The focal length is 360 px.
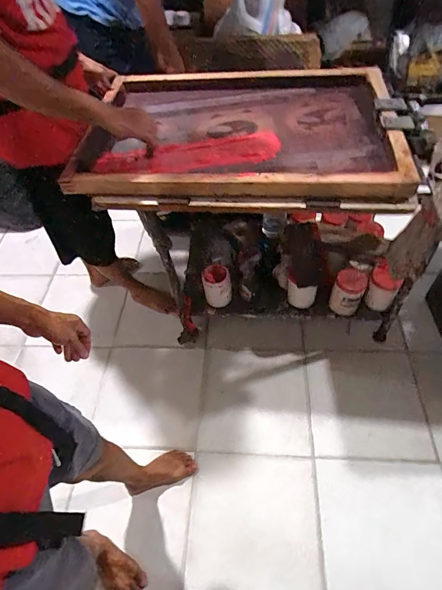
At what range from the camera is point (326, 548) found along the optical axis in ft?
3.431

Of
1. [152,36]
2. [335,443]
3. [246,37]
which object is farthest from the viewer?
[246,37]

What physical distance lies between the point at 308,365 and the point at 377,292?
0.385 meters

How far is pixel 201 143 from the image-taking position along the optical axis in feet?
3.485

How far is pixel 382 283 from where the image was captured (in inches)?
48.05

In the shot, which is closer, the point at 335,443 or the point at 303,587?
the point at 303,587

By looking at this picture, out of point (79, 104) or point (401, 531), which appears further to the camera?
point (401, 531)

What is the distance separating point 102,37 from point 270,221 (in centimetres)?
123.6

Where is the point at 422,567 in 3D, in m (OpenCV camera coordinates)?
(0.580, 0.786, 1.030)

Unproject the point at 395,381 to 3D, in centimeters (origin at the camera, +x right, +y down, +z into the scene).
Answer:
(65.6, 32.5, 134.4)

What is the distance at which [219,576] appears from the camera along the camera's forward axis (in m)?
1.031

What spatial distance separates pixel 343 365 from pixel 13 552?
1.220 metres

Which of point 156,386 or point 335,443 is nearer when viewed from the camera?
point 335,443

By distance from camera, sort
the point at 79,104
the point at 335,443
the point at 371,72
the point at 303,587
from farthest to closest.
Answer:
the point at 335,443 → the point at 371,72 → the point at 303,587 → the point at 79,104

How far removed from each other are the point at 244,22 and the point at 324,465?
2.480 meters

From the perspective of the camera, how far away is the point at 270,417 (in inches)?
51.37

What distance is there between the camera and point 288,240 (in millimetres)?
1492

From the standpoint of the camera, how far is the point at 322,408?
4.317ft

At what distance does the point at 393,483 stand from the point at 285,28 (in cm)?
236.2

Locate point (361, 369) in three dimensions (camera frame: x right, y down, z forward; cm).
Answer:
(54.7, 29.0, 138.5)

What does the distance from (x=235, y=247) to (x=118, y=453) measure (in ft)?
3.071

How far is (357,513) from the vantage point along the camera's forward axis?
1.101 meters

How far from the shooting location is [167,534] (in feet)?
3.622
